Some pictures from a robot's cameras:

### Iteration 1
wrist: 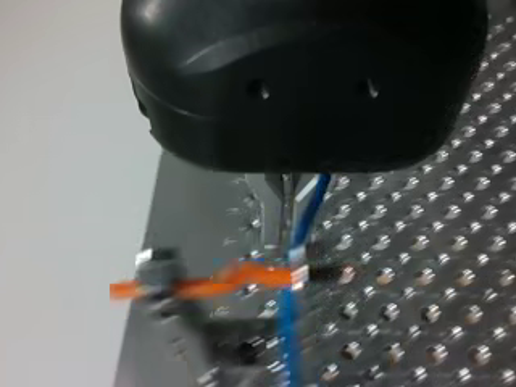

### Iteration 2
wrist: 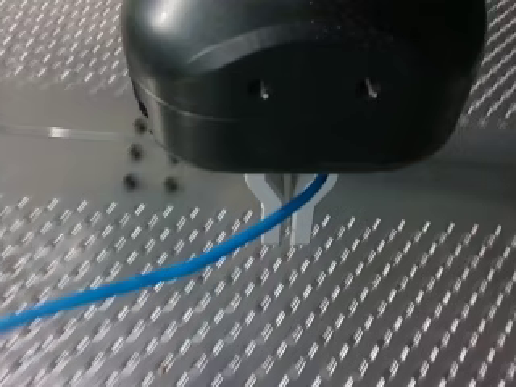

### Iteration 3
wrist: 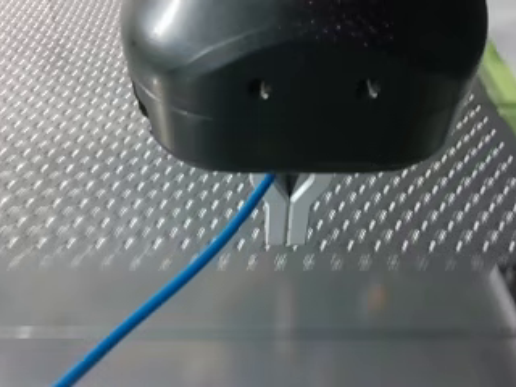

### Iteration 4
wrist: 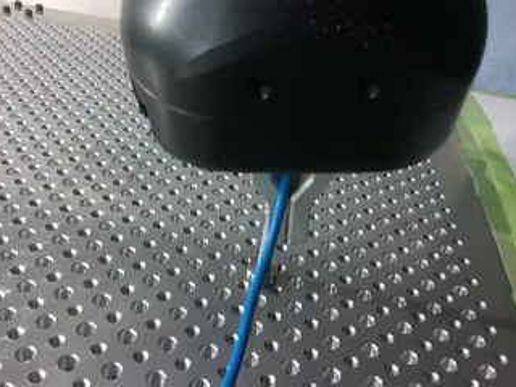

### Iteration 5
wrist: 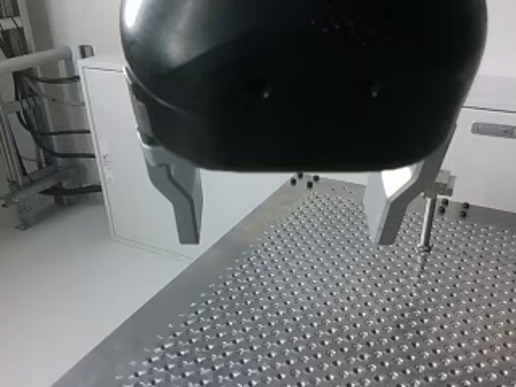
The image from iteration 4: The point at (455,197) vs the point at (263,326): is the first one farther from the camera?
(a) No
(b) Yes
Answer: b
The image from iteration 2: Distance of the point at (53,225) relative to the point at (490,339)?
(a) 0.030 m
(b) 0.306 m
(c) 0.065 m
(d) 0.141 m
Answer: b
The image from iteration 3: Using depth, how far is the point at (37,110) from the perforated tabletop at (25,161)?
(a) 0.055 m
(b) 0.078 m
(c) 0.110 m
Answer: b
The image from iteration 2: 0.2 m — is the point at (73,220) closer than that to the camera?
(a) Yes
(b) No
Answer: b
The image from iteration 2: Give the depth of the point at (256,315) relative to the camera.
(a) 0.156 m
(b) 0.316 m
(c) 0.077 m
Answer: b
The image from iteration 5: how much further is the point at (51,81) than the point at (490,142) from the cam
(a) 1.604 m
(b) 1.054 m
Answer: b
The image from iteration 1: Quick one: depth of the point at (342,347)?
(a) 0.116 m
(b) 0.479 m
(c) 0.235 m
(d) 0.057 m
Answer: c
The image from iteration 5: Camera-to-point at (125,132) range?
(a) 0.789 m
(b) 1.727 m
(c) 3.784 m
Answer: b
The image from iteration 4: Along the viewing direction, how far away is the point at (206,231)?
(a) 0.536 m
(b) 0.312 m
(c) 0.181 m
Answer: b
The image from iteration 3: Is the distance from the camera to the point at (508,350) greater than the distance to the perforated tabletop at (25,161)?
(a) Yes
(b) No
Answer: b
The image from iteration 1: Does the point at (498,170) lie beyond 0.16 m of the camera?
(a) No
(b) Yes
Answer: b
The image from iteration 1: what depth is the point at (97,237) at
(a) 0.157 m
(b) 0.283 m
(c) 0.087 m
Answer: b
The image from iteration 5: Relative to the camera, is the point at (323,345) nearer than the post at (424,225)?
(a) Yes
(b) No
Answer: a
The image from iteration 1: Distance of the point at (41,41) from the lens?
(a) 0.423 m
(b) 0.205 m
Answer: a
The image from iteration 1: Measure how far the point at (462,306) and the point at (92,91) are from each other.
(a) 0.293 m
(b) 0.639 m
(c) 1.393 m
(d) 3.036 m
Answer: a
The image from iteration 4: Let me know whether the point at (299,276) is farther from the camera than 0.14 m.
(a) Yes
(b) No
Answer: a
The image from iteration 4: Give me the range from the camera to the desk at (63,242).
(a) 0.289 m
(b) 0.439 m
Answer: a
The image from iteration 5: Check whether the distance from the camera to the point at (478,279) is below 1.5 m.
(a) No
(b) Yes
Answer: b
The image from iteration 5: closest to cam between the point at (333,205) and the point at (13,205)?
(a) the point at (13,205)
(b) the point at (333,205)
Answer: b
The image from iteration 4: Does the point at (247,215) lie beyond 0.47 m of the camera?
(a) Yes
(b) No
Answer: b
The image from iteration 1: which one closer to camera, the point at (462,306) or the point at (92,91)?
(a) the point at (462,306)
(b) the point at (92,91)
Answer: a
